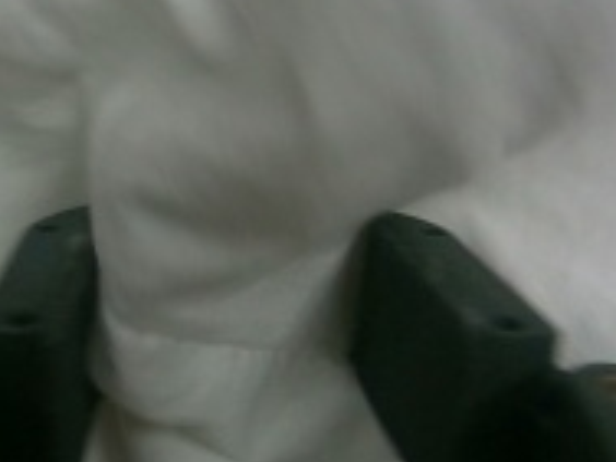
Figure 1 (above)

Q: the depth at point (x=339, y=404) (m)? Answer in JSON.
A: {"value_m": 0.098}
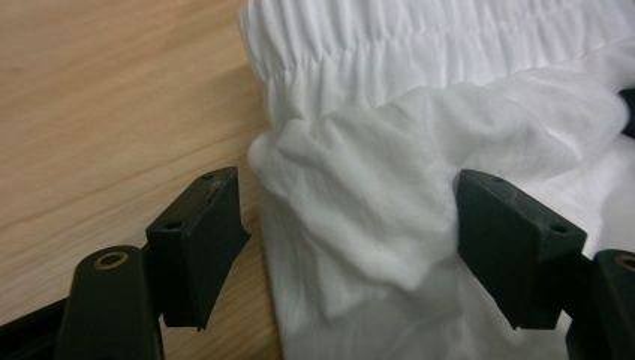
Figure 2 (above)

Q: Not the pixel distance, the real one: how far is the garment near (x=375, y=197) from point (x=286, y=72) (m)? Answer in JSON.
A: {"value_m": 0.045}
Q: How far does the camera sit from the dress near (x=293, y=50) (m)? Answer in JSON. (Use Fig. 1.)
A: {"value_m": 0.098}
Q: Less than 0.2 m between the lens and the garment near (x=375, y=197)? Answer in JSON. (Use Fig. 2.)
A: {"value": true}
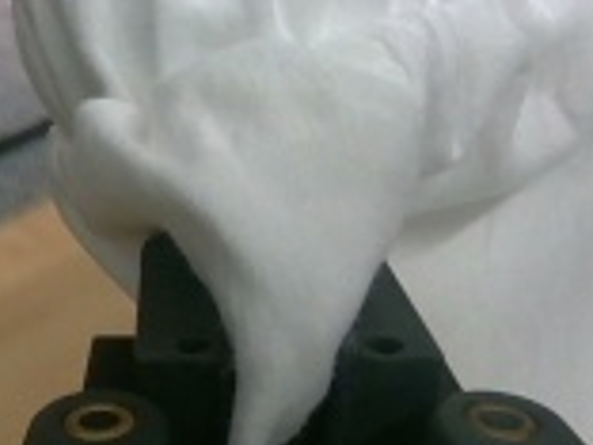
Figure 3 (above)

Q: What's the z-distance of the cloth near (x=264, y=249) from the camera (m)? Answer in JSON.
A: {"value_m": 0.089}
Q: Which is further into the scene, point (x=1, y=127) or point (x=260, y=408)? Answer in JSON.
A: {"value": "point (x=1, y=127)"}
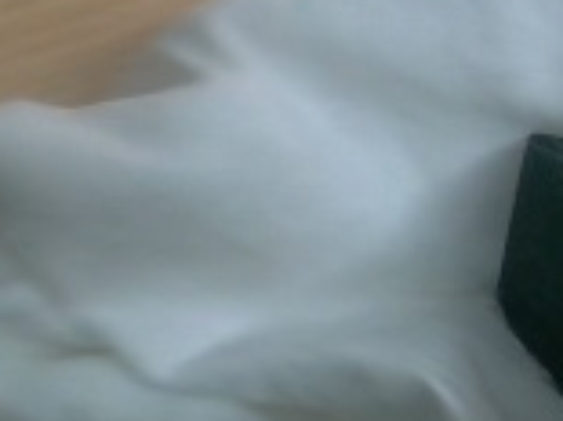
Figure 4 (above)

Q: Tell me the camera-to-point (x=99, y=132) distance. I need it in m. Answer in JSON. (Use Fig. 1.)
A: {"value_m": 0.094}
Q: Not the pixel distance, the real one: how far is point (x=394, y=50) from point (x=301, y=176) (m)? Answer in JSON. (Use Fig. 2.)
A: {"value_m": 0.050}
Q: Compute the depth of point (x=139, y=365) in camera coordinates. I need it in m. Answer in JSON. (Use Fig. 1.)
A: {"value_m": 0.090}
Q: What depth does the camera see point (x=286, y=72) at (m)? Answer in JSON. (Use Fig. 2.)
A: {"value_m": 0.095}
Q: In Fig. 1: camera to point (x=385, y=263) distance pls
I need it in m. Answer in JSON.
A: {"value_m": 0.093}
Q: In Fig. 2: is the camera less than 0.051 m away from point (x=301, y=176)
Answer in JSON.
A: {"value": false}
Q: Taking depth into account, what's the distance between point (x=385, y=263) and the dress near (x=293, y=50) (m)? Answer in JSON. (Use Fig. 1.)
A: {"value_m": 0.031}
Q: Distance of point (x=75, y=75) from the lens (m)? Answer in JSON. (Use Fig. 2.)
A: {"value_m": 0.126}
